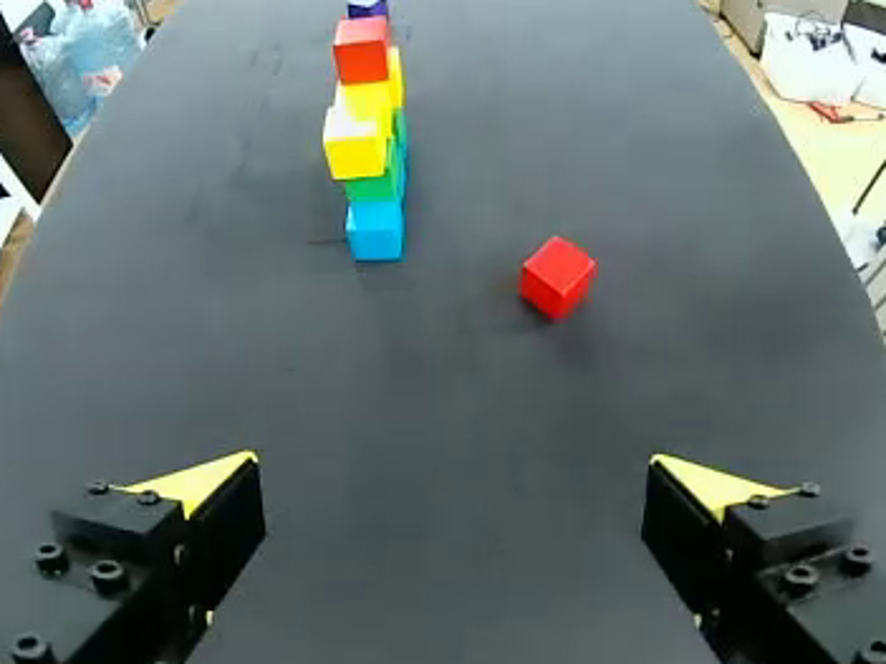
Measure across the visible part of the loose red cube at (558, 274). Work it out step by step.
Physical size ~ 4.6 cm
Edge pixels: (528, 306), (583, 250)
Size in the image = sqrt((583 - 528)**2 + (306 - 250)**2) = 78 px
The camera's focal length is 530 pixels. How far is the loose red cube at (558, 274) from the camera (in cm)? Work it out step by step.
Distance = focal length * physical size / size in the image = 530 * 4.6 / 78 = 31.3 cm
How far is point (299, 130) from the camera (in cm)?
42.2
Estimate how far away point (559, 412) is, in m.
0.273
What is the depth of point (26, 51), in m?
1.406
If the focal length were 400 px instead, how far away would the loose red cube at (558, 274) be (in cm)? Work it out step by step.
Distance = focal length * physical size / size in the image = 400 * 4.6 / 78 = 23.6 cm
